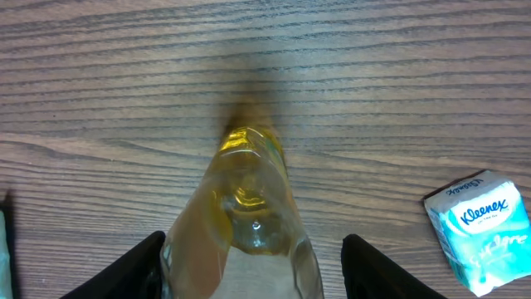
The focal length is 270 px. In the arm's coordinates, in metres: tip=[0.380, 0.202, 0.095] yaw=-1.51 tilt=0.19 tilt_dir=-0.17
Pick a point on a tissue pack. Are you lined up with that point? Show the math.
Tissue pack: at (476, 210)
Where the gripper would land: (257, 163)
Error right in the image ~ 0.144 m
Error up in the image ~ -0.025 m
Image right, in the arm's axes = (cos(yaw), sin(yaw)) = (cos(-1.51), sin(-1.51)) = (0.061, -0.998)
Image up, in the arm's axes = (-sin(yaw), cos(yaw)) = (0.998, 0.061)
Move = error right * image right + error up * image up = 0.144 * (0.061, -0.998) + (-0.025) * (0.998, 0.061) = (-0.016, -0.145) m
Goal = tip + move = (0.380, 0.202) + (-0.016, -0.145) = (0.364, 0.057) m
Distance to move = sqrt((-0.016)**2 + (-0.145)**2) = 0.146 m
Lined up (within 0.02 m)? 0.146 >= 0.02, so no
